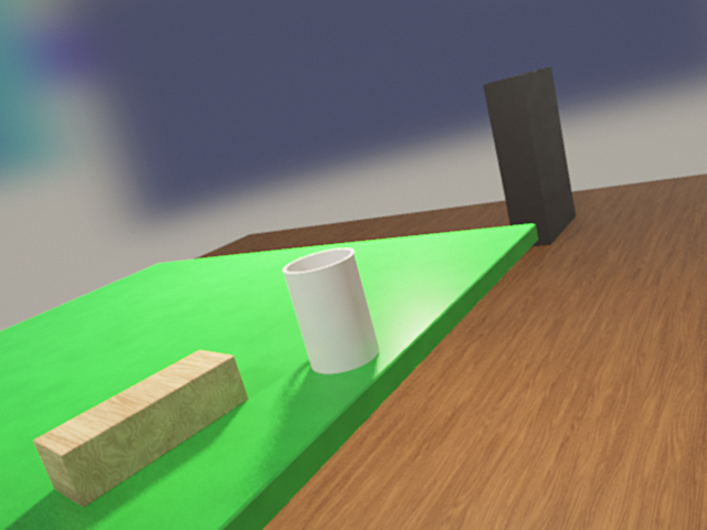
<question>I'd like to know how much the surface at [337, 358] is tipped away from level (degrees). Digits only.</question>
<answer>90</answer>
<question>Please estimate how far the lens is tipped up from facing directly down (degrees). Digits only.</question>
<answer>76</answer>
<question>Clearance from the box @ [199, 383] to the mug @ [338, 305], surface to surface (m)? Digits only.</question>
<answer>0.075</answer>
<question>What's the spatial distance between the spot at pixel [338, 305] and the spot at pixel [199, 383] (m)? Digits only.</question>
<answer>0.154</answer>
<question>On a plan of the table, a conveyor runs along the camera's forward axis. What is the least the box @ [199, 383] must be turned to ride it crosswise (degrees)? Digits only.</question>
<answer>48</answer>
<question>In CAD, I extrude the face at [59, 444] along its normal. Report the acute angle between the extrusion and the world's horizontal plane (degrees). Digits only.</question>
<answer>90</answer>
